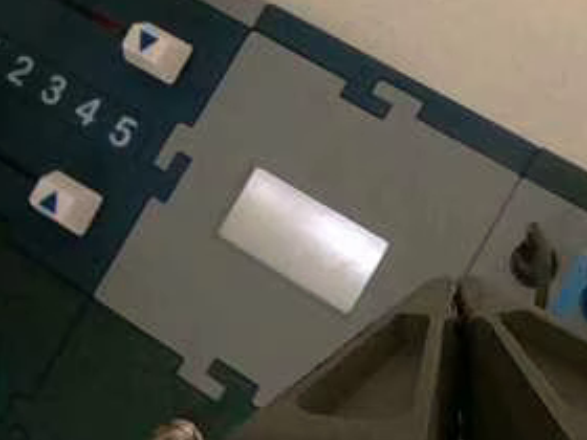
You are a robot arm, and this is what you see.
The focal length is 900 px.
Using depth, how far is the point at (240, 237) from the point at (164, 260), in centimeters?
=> Approximately 2.5 cm.
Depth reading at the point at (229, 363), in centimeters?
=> Approximately 27.5 cm.
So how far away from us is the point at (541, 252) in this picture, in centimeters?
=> Approximately 24.8 cm.
